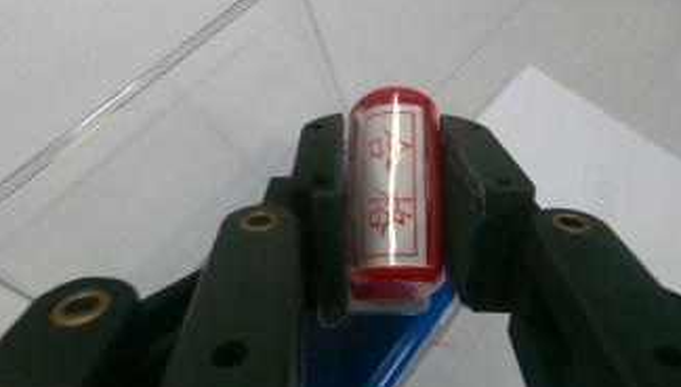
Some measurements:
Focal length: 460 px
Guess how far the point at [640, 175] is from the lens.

About 9.0 in.

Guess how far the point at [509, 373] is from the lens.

About 7.5 in.

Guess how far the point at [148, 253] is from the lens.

About 8.3 in.

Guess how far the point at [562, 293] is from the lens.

About 2.5 in.

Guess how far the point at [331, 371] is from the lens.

About 7.0 in.

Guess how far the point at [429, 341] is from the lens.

About 7.7 in.

